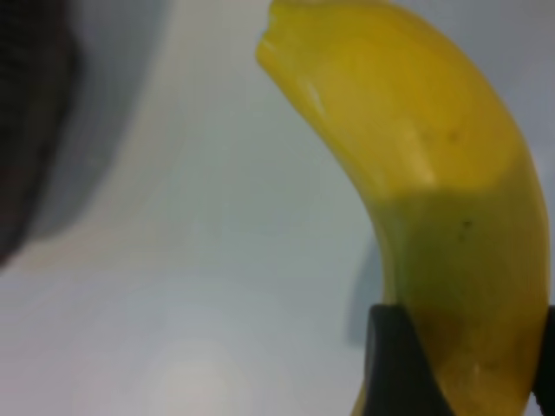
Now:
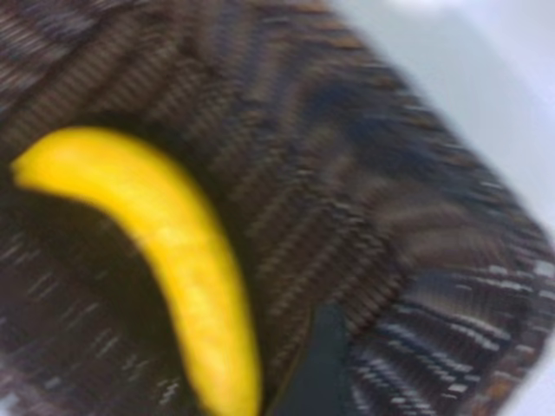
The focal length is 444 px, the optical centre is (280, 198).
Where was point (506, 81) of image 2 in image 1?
out of view
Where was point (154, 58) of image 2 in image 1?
out of view
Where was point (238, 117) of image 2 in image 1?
out of view
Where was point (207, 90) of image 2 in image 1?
out of view
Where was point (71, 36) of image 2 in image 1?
out of view
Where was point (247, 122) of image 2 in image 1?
out of view
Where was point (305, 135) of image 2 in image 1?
out of view
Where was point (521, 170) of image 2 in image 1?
out of view
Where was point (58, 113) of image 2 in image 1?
out of view
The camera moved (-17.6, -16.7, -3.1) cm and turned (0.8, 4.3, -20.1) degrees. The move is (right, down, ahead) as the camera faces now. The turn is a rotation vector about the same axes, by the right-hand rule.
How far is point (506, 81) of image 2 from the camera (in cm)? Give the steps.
Match in image 1: out of view, so can't triangulate
Estimated depth ≈ 29.0 cm
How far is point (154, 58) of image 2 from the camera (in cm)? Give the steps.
Match in image 1: out of view, so can't triangulate
Estimated depth ≈ 26.9 cm
